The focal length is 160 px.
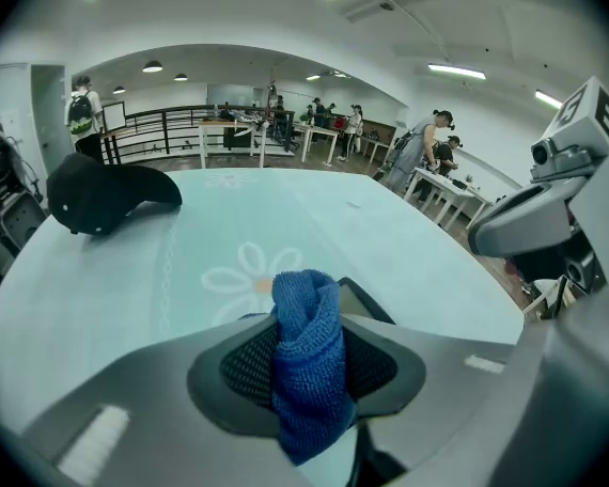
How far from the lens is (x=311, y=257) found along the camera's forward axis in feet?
0.81

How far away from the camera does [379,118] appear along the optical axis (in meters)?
4.41

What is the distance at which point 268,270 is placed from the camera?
21.5 centimetres

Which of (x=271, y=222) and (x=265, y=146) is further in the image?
(x=265, y=146)

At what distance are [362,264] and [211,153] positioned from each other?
360.4 centimetres

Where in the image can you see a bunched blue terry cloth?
(309, 367)

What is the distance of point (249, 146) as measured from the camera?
10.332 feet

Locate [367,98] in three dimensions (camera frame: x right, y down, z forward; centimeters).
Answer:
(226.9, -523.6, 439.7)

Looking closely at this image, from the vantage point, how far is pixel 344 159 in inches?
162.88

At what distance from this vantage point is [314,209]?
14.03 inches

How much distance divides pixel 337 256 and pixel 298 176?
34.5cm

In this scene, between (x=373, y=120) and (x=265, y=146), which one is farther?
(x=373, y=120)

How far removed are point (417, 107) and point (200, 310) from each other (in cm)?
624.2

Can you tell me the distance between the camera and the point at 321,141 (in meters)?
5.38

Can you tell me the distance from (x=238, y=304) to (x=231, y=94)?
945.6 cm

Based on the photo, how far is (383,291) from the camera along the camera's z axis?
0.22m

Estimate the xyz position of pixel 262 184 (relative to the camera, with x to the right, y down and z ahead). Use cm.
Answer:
(-11.4, -15.9, 41.0)

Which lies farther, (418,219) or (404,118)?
(404,118)
